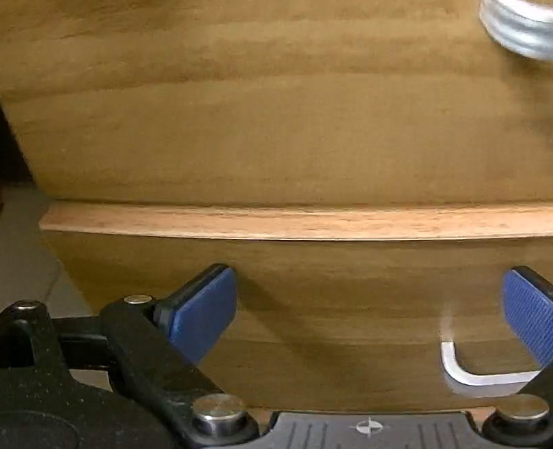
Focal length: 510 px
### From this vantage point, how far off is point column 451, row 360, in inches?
Estimated at 6.5 inches.

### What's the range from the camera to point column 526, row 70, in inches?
Estimated at 4.3 inches.

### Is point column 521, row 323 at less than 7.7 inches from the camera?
yes

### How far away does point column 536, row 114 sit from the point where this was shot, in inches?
Roughly 4.6 inches from the viewpoint.

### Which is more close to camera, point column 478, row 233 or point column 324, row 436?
Point column 324, row 436.

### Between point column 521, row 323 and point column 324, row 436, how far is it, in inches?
Just about 3.2 inches.

